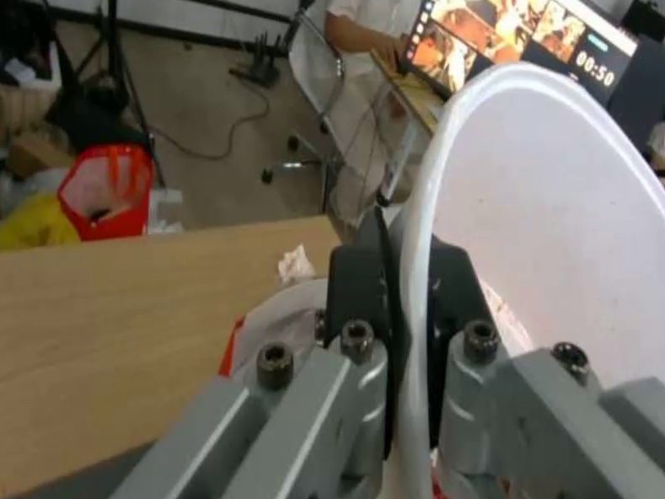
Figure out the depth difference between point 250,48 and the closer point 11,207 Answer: Around 1.68 m deeper.
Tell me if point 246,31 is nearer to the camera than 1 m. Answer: no
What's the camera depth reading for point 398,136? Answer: Somewhere near 1.70 m.
